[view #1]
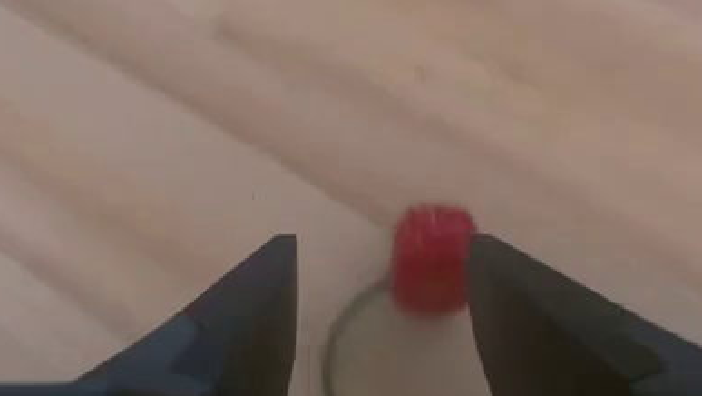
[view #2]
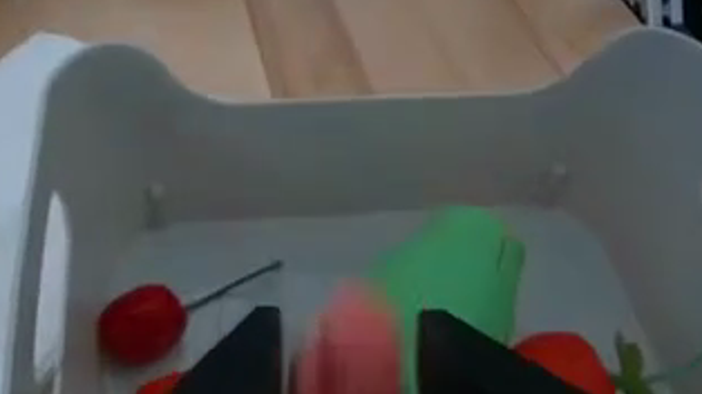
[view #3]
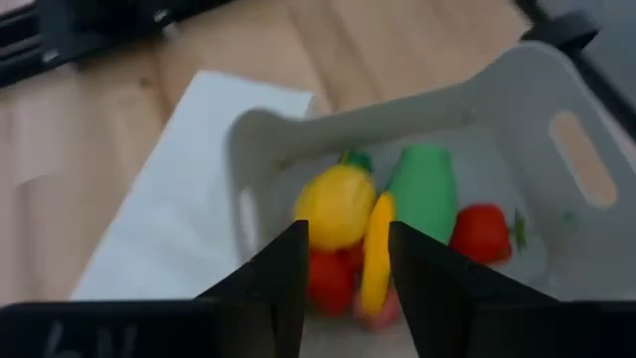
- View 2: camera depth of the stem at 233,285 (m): 0.239
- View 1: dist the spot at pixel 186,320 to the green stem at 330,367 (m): 0.072
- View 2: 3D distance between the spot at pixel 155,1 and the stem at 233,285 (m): 0.182
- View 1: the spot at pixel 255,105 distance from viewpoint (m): 0.157
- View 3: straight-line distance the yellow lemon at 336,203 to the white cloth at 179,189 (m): 0.134
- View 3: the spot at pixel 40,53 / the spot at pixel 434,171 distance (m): 0.380
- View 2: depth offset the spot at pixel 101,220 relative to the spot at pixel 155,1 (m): -0.141
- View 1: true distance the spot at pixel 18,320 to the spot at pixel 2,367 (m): 0.011
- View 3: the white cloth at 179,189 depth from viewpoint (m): 0.250
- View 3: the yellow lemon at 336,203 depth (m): 0.189
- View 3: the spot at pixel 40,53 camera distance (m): 0.310
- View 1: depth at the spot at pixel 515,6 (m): 0.162
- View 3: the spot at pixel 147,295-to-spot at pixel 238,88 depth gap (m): 0.057
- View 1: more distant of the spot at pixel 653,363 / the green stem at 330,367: green stem at 330,367
